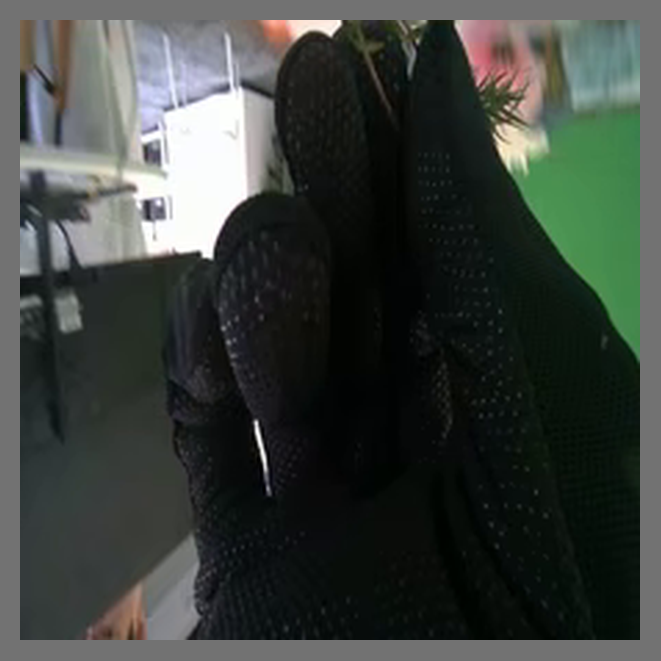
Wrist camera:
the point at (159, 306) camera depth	64 cm
